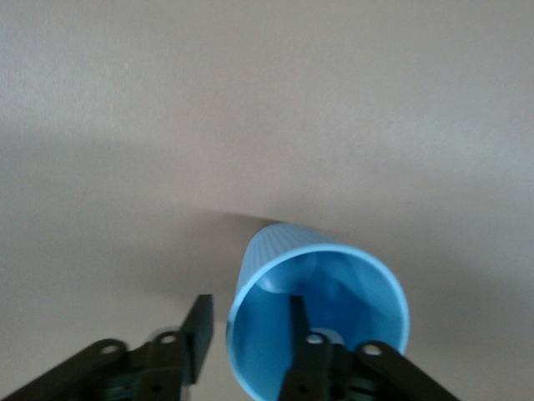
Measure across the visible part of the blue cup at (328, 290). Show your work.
Real size ~ 7.4 cm
Endpoints: (227, 329), (387, 269)
Size in the image = sqrt((387 - 227)**2 + (329 - 269)**2) = 171 px
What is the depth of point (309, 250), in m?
0.14
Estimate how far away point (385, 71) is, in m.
0.22
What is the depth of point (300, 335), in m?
0.12
